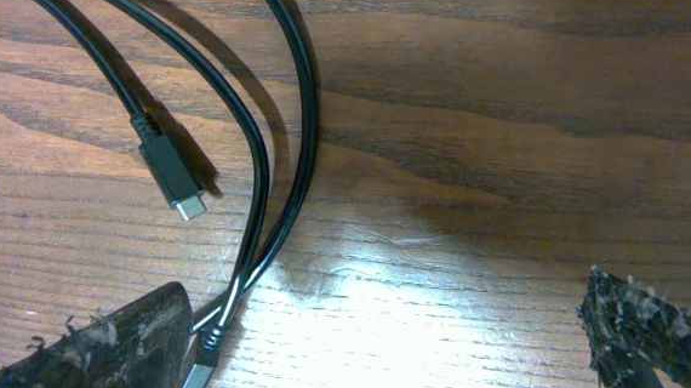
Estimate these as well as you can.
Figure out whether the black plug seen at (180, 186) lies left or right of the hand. It's left for the black plug seen at (180, 186).
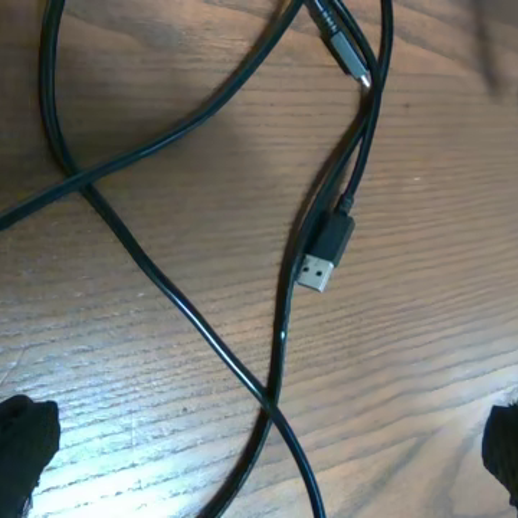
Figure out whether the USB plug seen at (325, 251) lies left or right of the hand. It's right for the USB plug seen at (325, 251).
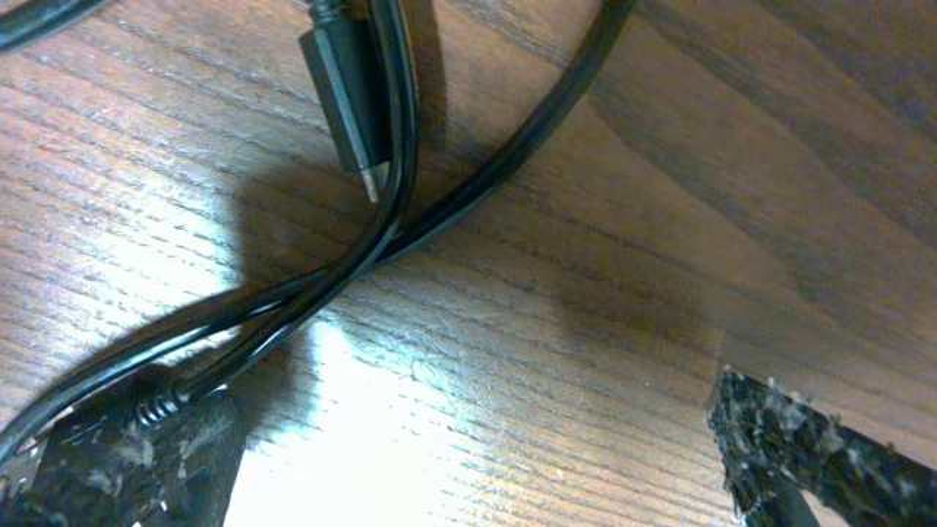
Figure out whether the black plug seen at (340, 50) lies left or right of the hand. It's left for the black plug seen at (340, 50).
